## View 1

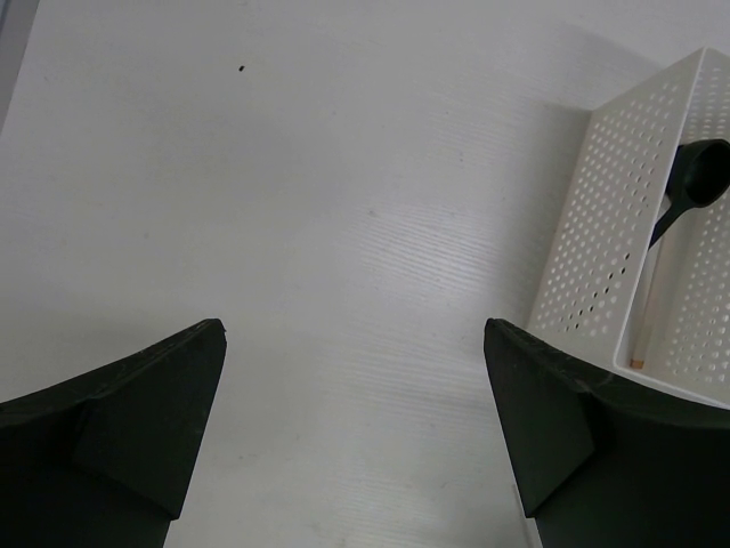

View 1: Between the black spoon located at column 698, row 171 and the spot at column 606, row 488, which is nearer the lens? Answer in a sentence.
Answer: From the camera's viewpoint, the closer of the spot at column 606, row 488 and the black spoon located at column 698, row 171 is the spot at column 606, row 488.
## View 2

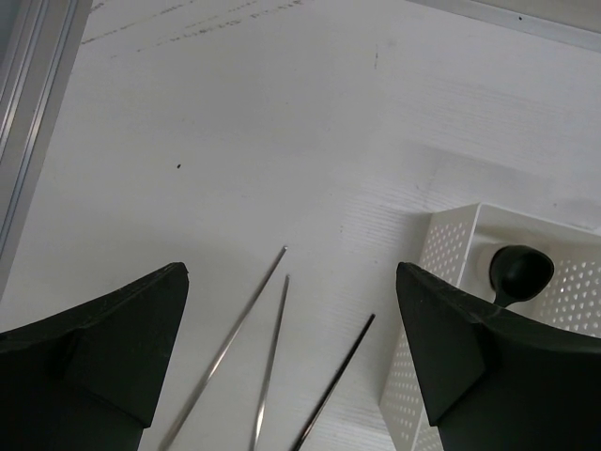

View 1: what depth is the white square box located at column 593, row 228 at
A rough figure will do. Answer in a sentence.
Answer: The depth of the white square box located at column 593, row 228 is 30 cm.
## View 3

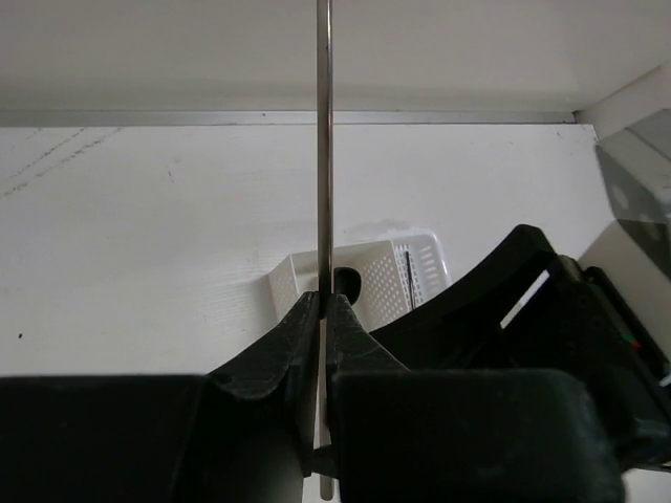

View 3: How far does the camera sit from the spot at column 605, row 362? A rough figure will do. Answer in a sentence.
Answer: The spot at column 605, row 362 is at a depth of 14 cm.
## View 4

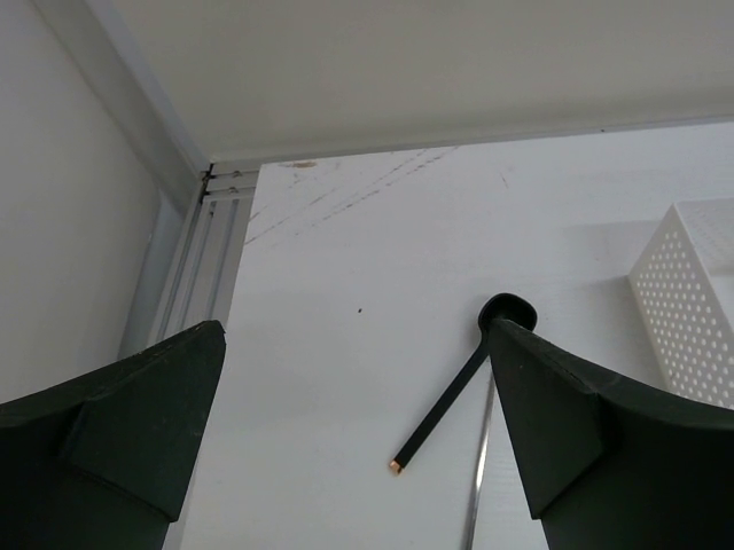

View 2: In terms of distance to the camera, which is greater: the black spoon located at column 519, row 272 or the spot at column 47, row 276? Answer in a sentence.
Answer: Between the spot at column 47, row 276 and the black spoon located at column 519, row 272, the one that lies farther from the camera is the spot at column 47, row 276.
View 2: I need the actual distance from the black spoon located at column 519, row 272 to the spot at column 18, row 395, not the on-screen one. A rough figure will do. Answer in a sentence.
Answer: The black spoon located at column 519, row 272 and the spot at column 18, row 395 are 33 cm apart.
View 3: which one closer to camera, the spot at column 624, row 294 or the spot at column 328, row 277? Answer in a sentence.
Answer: Comparing the spot at column 624, row 294 and the spot at column 328, row 277, the smaller distance from the camera belongs to the spot at column 328, row 277.
